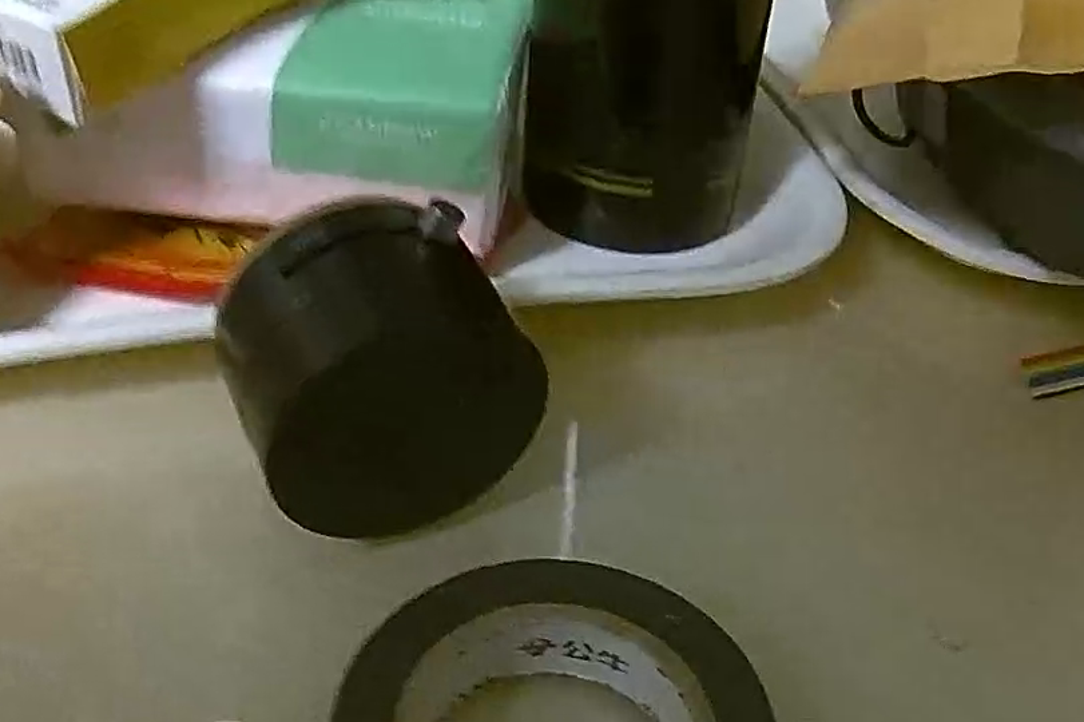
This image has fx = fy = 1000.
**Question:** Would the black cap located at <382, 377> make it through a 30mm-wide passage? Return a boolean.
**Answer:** False

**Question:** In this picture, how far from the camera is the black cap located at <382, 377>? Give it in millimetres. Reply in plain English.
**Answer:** Relative to the camera, the black cap located at <382, 377> sits at a depth of 172mm.

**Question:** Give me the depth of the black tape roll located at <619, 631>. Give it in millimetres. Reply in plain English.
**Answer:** Looking through the camera, the black tape roll located at <619, 631> is about 170mm away.

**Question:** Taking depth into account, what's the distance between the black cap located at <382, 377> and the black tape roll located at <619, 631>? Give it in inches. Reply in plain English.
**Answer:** As the crow flies, the black cap located at <382, 377> to the black tape roll located at <619, 631> is 2.4in.

